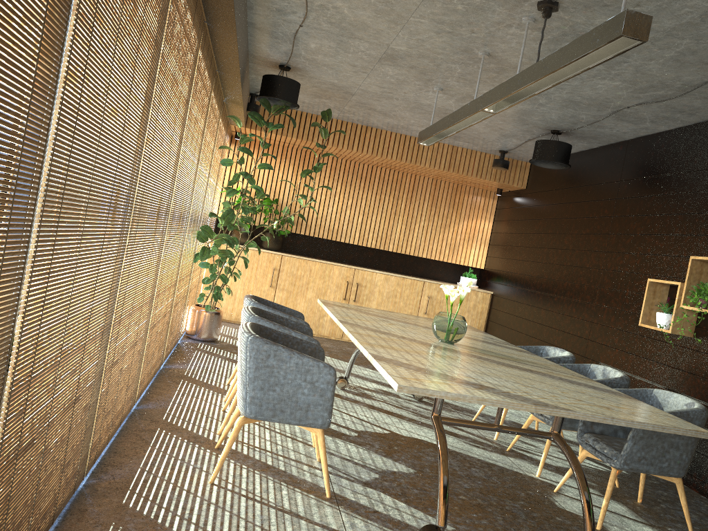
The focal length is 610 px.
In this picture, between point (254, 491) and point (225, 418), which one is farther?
point (225, 418)

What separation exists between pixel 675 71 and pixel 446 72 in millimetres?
2094

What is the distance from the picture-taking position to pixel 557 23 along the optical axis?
4.59 metres

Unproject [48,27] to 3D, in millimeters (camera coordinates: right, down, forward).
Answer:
(-862, -672, 1731)

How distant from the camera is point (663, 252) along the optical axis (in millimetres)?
6471

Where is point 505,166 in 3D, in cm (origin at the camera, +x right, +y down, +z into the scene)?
(234, -153, 948)

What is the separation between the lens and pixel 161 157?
3930 millimetres

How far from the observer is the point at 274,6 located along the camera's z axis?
17.5 ft

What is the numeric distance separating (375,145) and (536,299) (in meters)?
3.42

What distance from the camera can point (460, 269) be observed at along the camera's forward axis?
11414mm

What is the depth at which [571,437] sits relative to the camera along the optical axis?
6.60m

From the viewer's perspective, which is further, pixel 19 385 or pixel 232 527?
pixel 232 527

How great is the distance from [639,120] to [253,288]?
20.2ft

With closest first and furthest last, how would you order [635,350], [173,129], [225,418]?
[173,129], [225,418], [635,350]

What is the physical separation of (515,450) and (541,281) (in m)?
3.85

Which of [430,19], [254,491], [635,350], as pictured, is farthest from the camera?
[635,350]

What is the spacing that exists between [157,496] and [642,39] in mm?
3559

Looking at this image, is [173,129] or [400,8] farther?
[400,8]

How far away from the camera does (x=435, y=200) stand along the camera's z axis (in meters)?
11.1

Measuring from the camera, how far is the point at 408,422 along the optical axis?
235 inches

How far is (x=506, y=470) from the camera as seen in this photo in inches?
198

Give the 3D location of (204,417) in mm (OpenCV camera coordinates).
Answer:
(-1205, 1222, 4937)

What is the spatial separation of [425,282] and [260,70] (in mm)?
4633
